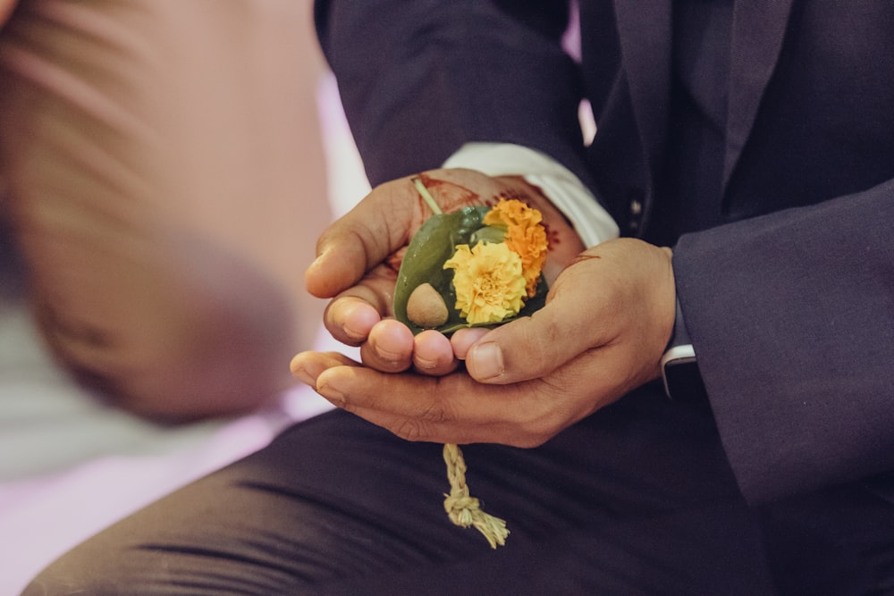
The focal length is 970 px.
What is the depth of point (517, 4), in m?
0.516
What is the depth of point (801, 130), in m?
0.415
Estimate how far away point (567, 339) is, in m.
0.342
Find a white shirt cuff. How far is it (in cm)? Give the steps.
Position in the image: (542, 179)
Edge pixels: (467, 143), (617, 227)
Size in the image = √((617 - 467)² + (227 - 143)²) = 172 px
True size ≈ 8.2 cm
Depth = focal length · true size / size in the image = 970 · 8.2 / 172 = 46.2 cm
